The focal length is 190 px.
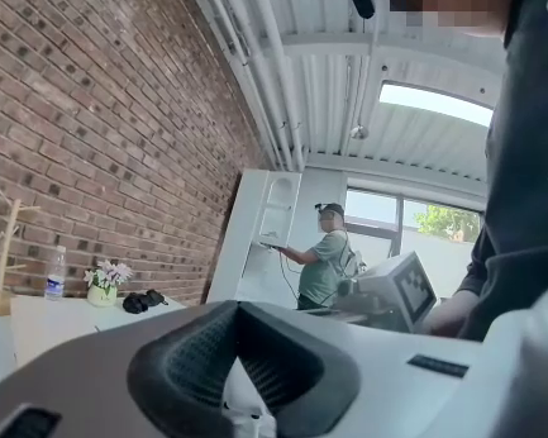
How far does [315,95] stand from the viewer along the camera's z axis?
6.257 ft

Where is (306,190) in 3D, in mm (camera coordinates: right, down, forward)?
(506, -431, 2928)

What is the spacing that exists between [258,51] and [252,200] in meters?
1.207

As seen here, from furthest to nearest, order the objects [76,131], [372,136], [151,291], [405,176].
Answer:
[405,176]
[372,136]
[151,291]
[76,131]

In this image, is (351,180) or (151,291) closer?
(151,291)

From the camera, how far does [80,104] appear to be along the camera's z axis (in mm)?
406

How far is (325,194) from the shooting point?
113.09 inches

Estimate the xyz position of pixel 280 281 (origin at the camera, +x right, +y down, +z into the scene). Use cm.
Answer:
(9.2, 78.8, 237.8)

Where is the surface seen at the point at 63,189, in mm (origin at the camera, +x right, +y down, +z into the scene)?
(-738, -101, 429)

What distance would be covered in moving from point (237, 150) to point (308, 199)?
58.97 inches

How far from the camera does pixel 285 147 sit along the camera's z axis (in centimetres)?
227.9

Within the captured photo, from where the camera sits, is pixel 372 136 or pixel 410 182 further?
pixel 410 182

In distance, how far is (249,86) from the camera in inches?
59.23

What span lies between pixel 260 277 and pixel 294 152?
1654mm

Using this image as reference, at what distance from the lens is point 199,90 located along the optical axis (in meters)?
1.030

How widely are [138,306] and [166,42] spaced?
1331mm

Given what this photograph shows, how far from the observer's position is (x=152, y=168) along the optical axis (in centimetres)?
83.1

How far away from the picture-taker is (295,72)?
1.646 m

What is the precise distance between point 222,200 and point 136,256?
35.64 inches

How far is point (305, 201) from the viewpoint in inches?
113.56

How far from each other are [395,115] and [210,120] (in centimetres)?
207.1

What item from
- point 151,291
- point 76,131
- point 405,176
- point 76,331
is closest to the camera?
point 76,331
